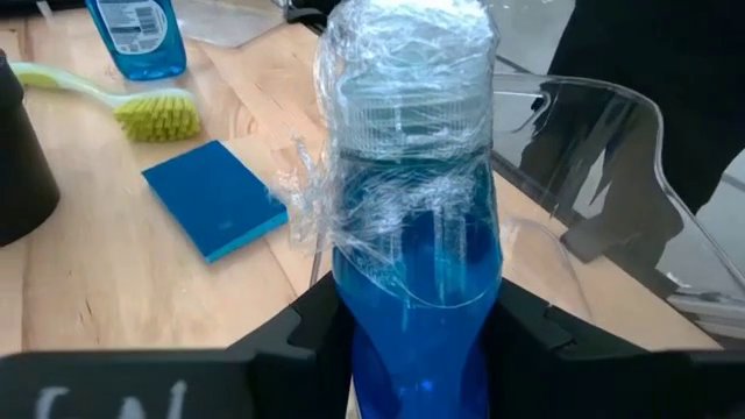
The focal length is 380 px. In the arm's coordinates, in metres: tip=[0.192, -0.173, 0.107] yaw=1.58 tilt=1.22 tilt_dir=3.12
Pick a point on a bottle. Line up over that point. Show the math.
Bottle: at (410, 221)
Where the gripper would land: (410, 278)
Gap right in the picture ≈ -0.005 m
Gap up in the picture ≈ -0.018 m (measured parallel to the ground, though from here the point appears above the landing spot)
Picture right, in the arm's axes = (cos(yaw), sin(yaw)) = (cos(1.58), sin(1.58)) = (-0.009, 1.000)
Picture up, in the arm's axes = (-sin(yaw), cos(yaw)) = (-1.000, -0.009)
Move = gap right × picture right + gap up × picture up = -0.005 × (-0.009, 1.000) + (-0.018) × (-1.000, -0.009) = (0.018, -0.005) m
Target = tip + move = (0.192, -0.173) + (0.018, -0.005) = (0.210, -0.178) m
Distance to move = √(0.018² + (-0.005)²) = 0.019 m
Lined up already (within 0.02 m)? 0.019 < 0.02, so yes
